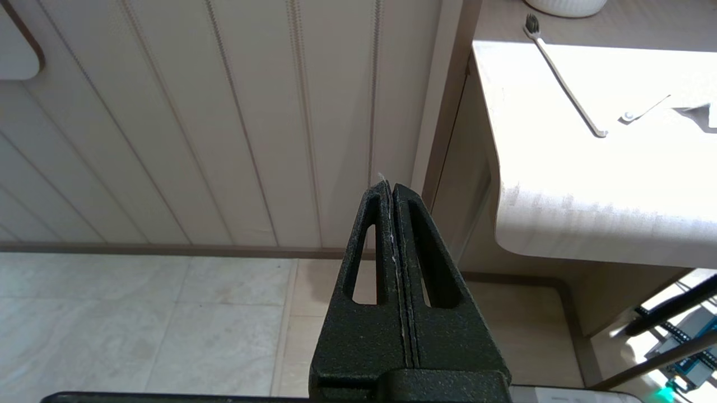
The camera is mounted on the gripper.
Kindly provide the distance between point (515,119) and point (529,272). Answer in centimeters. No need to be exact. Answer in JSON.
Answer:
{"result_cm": 80}
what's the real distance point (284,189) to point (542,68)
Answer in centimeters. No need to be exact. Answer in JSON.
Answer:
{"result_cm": 60}
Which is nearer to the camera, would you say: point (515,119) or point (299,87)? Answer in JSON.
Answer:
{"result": "point (515,119)"}
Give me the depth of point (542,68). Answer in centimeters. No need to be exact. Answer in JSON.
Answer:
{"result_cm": 38}
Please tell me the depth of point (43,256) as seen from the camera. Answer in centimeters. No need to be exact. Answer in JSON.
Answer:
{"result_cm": 107}
